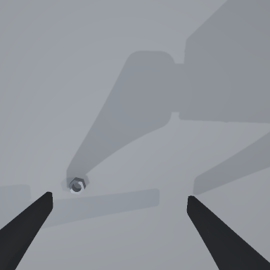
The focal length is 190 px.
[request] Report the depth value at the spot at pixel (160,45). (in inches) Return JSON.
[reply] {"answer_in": 5}
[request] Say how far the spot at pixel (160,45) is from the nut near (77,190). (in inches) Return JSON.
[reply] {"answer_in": 4}
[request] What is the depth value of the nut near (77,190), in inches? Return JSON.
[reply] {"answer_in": 5}
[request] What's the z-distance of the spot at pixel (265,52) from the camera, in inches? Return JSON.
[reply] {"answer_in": 5}
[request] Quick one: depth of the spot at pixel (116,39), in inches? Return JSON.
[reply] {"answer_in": 5}
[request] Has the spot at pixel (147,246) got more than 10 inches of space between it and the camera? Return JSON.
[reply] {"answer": false}
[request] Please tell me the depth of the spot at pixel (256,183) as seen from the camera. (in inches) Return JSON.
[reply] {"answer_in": 5}
